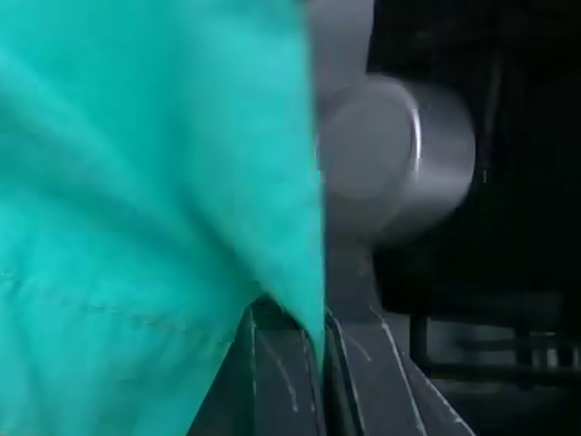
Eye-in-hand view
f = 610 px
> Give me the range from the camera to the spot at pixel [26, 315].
Approx. 3.7 in
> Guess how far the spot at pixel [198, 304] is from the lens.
Approx. 3.7 in
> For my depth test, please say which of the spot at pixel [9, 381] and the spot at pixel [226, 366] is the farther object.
The spot at pixel [9, 381]
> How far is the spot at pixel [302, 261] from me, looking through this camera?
Approx. 3.1 in
